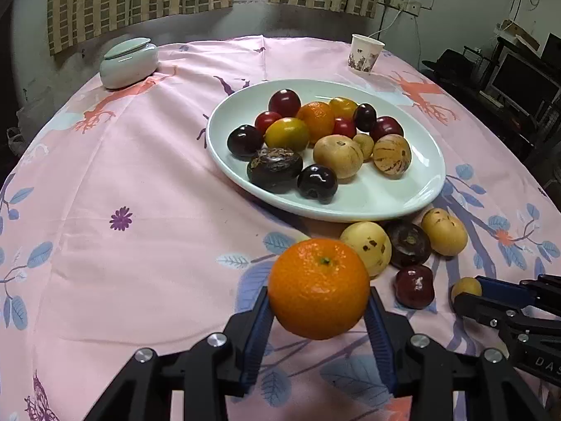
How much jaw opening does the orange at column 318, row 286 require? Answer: 4.5 cm
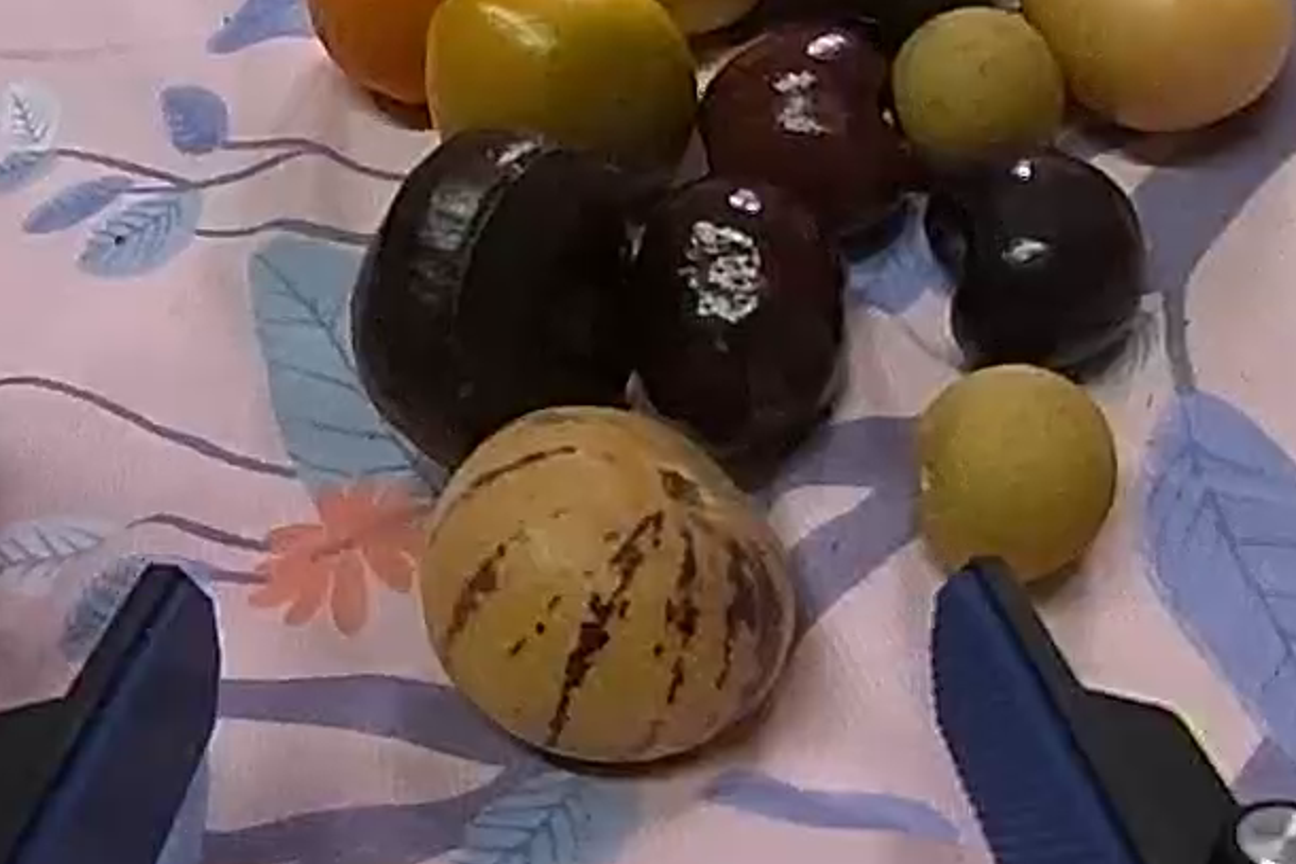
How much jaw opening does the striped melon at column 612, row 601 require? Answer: 4.0 cm
